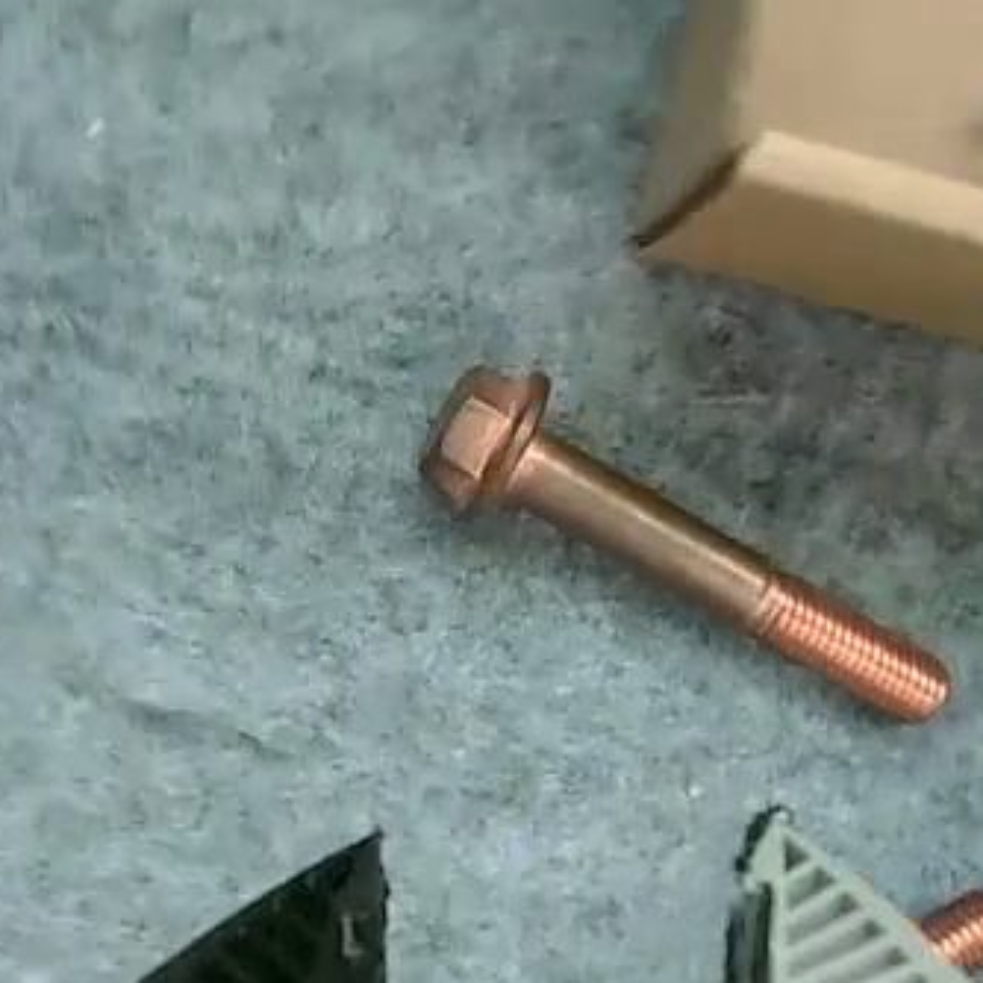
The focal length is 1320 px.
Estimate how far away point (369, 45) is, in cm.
16.4
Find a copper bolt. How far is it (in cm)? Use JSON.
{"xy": [492, 448], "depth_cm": 16.2}
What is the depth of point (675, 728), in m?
0.178
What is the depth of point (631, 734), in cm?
17.8
